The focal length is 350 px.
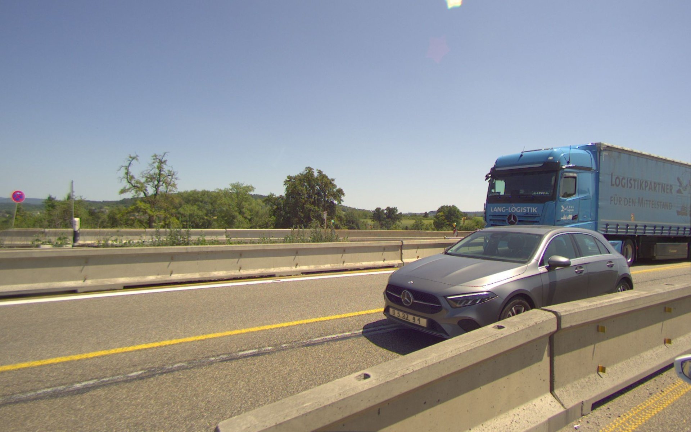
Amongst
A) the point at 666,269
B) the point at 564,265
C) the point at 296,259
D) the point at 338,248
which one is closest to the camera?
the point at 564,265

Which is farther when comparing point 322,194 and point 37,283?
point 322,194

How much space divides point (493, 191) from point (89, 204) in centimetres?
6107

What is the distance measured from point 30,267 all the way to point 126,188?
38.0 m

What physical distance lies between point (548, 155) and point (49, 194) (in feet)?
262

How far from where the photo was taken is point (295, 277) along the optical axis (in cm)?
869

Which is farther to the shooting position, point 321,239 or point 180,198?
point 180,198

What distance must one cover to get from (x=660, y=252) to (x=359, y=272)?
42.3 feet

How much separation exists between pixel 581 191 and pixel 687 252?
894 cm

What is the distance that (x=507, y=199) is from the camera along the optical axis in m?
11.6

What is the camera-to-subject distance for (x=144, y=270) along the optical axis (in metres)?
7.44

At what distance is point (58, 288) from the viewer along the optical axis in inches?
266

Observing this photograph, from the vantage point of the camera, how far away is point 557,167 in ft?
34.5

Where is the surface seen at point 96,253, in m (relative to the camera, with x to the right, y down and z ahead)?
(-4.97, 0.67, 7.02)

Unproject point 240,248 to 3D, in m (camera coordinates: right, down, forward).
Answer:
(-2.62, 0.70, 8.59)

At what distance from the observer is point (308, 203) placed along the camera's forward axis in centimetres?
5710

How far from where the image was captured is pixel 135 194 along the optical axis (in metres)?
39.2

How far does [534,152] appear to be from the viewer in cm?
1109

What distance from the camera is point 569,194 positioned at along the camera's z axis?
34.8 ft

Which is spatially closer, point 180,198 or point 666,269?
point 666,269

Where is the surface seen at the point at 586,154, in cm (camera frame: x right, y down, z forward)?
(749, -195, 1114)

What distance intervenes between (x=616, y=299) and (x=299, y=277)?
21.6 ft

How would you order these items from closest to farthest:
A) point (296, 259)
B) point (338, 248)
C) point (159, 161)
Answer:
point (296, 259) < point (338, 248) < point (159, 161)
